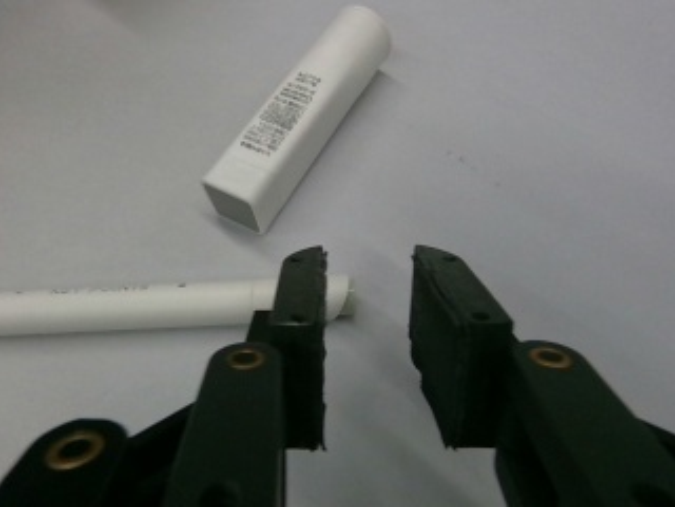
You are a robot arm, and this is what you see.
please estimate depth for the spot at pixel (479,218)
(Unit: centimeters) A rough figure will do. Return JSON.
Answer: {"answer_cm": 15}
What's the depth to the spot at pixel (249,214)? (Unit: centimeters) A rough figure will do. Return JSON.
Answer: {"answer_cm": 14}
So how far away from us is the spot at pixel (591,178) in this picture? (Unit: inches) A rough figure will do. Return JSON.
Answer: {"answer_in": 6}
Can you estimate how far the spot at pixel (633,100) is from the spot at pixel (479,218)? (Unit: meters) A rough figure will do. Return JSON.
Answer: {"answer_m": 0.08}
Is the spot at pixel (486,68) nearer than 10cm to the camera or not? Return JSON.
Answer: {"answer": false}
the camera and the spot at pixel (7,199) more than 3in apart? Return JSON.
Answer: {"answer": true}
